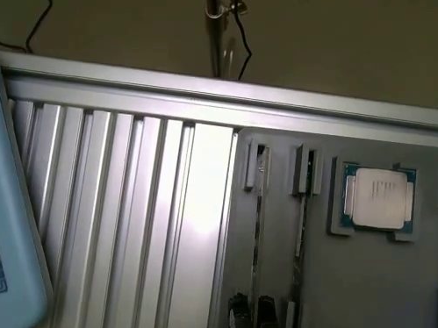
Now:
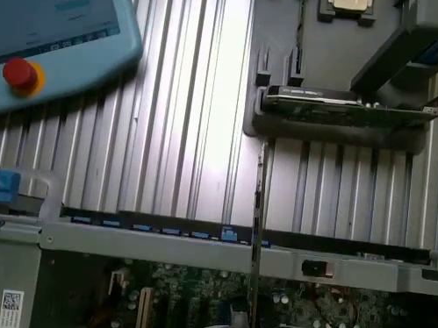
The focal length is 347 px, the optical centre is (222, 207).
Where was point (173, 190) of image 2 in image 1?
out of view
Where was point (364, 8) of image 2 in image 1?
[400, 225]
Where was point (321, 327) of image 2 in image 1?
out of view
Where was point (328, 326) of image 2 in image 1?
out of view
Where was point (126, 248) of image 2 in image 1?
out of view
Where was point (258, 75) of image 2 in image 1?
out of view
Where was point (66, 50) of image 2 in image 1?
out of view
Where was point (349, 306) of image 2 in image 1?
out of view
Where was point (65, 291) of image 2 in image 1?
out of view
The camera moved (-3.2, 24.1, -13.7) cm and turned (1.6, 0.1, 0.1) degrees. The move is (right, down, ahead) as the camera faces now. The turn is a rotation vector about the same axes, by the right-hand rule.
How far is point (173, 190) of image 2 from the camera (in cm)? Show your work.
In image 1: out of view, so can't triangulate
Depth by eye ≈ 38.2 cm
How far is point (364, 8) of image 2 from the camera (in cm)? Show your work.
In image 1: (400, 225)
Lens distortion: small
Without the rotation = (400, 225) rotated by (-1.6, -0.1, -0.1) degrees = (400, 234)
Shift in y = 234 - 8 = 226 px
Pixels from centre = 234 - 207 = 27 px
Depth = (focal length * move down - pixels from centre * move ahead) / shift = (347 * 24.1 - 27 * (-13.7)) / 226 = (8362.7 - (-369.9)) / 226 = 8732.6 / 226 = 38.6 cm
